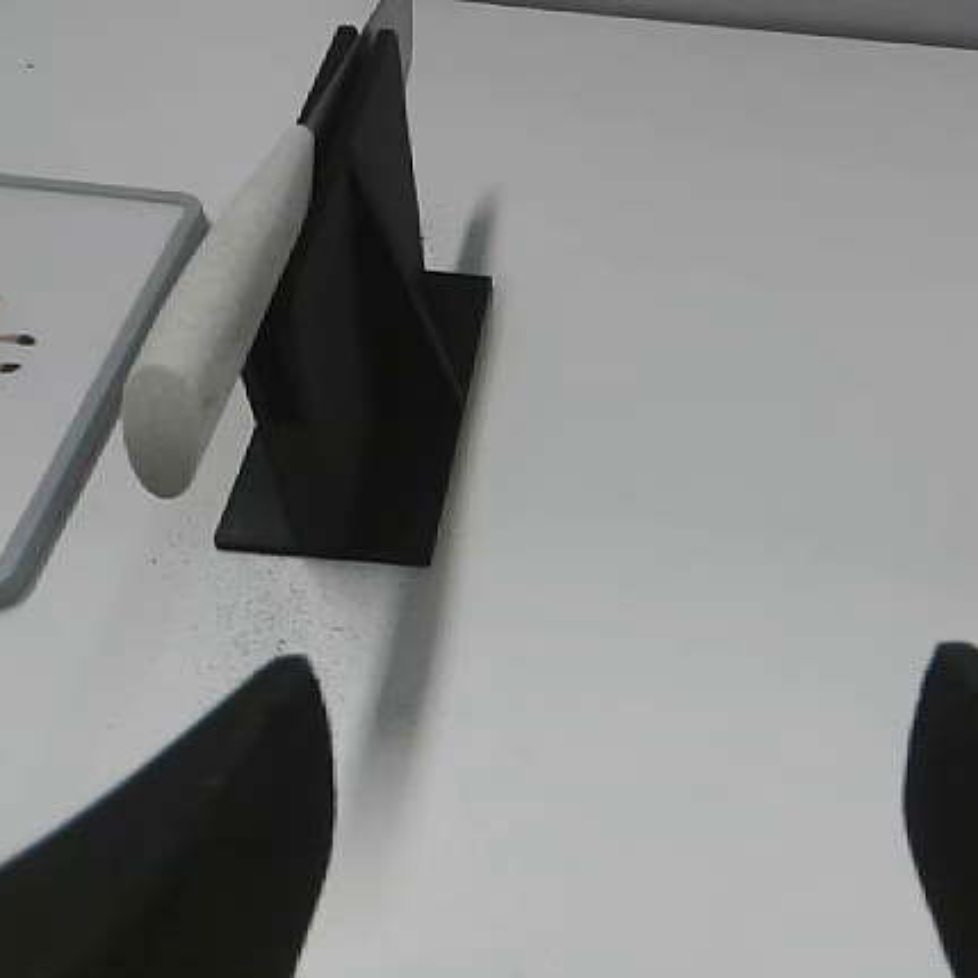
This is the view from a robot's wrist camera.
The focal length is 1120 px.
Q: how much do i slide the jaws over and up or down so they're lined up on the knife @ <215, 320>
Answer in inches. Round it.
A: 4 inches left, then 0 inches up.
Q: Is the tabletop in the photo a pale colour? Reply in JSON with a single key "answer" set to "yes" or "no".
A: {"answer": "yes"}
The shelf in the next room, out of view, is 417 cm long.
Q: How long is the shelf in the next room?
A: 417 cm
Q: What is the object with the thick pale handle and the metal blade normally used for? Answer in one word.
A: Cutting
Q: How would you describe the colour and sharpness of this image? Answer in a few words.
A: Muted greyish colours, slightly soft
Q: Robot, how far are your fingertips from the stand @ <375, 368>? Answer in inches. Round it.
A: 12 inches.
